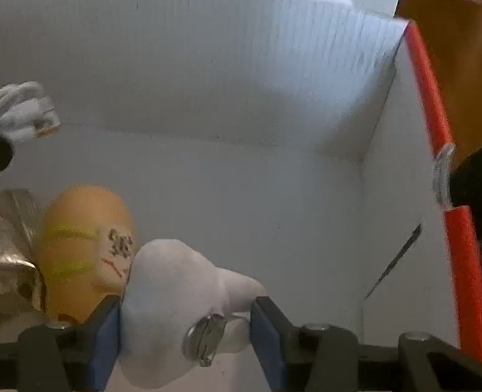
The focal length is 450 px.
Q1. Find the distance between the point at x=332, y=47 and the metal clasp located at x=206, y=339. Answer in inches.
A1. 6.8 inches

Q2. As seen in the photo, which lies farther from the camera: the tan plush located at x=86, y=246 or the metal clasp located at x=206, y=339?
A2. the tan plush

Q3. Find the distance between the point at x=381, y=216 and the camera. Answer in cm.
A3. 23.6 centimeters

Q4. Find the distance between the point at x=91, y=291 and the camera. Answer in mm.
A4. 189 millimeters

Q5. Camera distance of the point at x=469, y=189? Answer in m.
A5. 0.495 meters

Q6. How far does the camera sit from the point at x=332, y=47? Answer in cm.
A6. 23.6 centimeters

